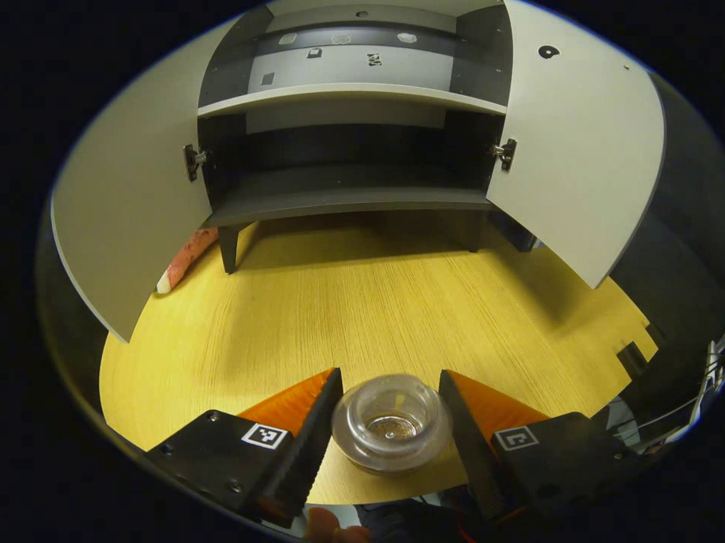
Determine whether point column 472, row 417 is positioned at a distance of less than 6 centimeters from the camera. no
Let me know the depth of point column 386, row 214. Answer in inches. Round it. 20 inches
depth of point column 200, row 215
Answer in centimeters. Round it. 25 centimeters
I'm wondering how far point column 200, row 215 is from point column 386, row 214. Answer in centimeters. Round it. 37 centimeters
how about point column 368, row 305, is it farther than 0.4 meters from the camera no
